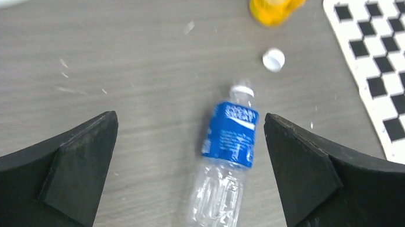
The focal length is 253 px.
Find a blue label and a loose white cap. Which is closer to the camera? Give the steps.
Blue label: at (228, 145), depth ≈ 29.3 cm
Loose white cap: at (273, 59), depth ≈ 40.1 cm
Compare the depths: 29.3 < 40.1
Answer: blue label
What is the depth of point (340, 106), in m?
0.404
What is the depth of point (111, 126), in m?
0.141
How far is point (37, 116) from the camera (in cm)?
30.9
